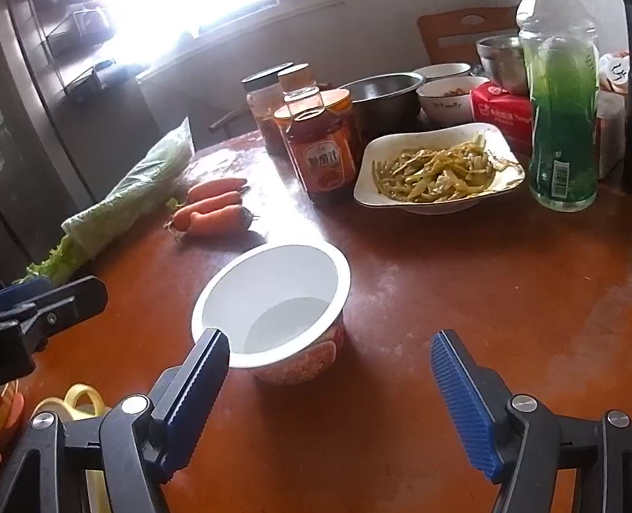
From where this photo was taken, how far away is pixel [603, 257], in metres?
0.202 m.
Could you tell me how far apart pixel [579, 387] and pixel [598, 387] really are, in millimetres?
13 mm.
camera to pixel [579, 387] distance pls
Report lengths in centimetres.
14.7 cm.
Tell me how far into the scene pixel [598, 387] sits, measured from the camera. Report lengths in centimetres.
14.0 cm.
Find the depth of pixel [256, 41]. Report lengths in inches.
46.0 in.
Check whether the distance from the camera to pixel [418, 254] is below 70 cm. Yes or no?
Yes.
